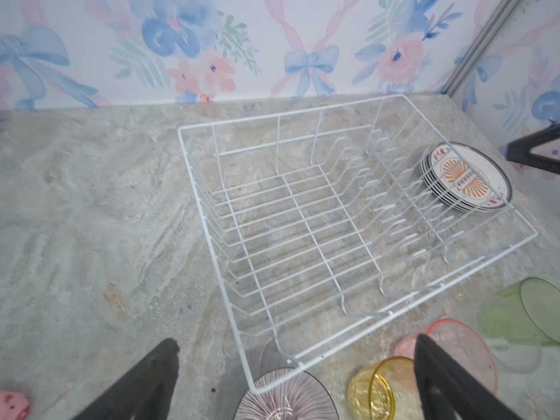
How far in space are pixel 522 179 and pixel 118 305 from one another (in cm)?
88.5

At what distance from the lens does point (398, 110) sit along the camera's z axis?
0.655 metres

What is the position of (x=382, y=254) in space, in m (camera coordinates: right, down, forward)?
(0.184, 0.075, 0.412)

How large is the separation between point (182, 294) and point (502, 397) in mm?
480

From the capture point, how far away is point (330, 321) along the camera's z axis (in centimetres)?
34.5

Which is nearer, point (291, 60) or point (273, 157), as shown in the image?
point (273, 157)

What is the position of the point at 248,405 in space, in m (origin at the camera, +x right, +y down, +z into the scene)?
(-0.038, 0.223, 0.284)

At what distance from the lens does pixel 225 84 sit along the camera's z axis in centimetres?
57.8

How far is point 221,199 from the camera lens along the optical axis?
43.4cm

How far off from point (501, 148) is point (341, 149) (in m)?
0.515

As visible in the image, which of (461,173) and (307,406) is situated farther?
(461,173)

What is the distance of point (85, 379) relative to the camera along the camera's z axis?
28.3 centimetres

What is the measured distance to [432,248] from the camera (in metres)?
0.432

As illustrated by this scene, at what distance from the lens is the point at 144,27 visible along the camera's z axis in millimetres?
461

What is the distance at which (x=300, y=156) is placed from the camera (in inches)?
20.25

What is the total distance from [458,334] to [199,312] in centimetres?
33.8

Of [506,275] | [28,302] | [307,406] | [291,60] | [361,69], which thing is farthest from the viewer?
[361,69]

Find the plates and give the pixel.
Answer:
(469,177)
